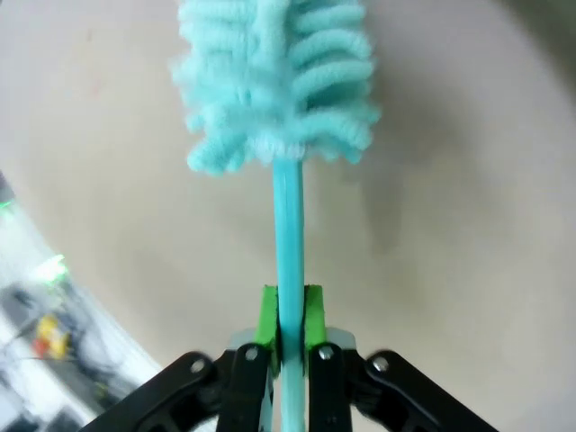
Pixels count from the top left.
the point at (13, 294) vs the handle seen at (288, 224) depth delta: 48.6 centimeters
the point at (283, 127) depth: 9.9 centimeters
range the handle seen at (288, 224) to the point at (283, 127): 3.4 centimeters
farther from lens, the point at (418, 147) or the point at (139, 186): the point at (139, 186)
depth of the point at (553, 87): 14.1 centimeters
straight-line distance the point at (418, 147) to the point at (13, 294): 91.6 centimeters
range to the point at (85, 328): 58.1 centimeters
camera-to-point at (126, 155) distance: 23.4 centimeters
